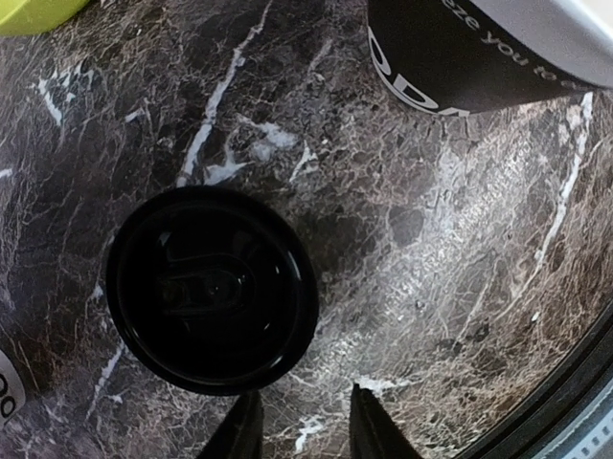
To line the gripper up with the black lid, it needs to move 4.0 cm to the left.
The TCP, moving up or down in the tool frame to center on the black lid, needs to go 0.9 cm up.
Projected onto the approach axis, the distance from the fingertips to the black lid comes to 5.3 cm.
